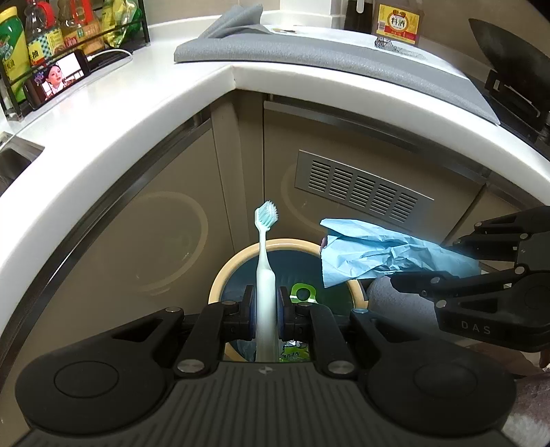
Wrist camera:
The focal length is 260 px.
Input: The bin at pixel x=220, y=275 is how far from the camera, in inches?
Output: The depth is 18.4 inches.
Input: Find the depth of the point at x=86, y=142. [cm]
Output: The depth is 19.4 centimetres.
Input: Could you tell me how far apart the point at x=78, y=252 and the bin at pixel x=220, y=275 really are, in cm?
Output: Around 29.5 centimetres, point to point.
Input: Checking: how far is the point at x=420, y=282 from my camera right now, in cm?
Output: The point at x=420, y=282 sits about 15.2 centimetres away.
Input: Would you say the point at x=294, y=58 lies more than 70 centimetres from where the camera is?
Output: no
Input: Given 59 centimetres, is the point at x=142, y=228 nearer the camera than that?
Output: yes
